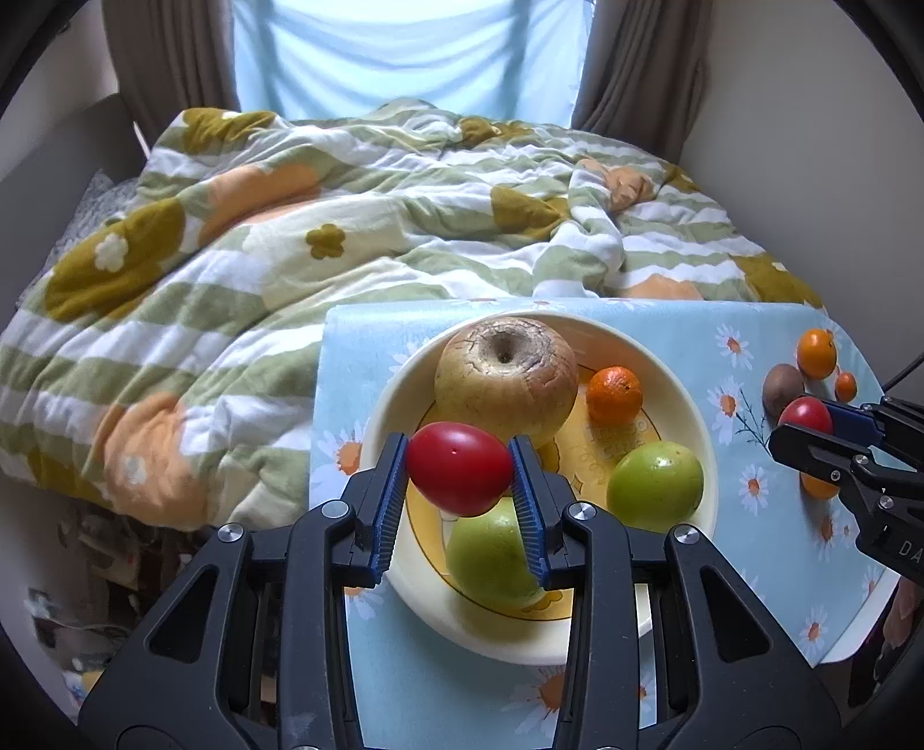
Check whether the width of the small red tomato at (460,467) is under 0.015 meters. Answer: No.
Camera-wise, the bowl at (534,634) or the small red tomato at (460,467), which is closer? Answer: The small red tomato.
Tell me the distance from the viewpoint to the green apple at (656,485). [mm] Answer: 141 millimeters.
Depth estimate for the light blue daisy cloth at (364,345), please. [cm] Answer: 24.1 centimeters.
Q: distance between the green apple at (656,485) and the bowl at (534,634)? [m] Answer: 0.093 meters.
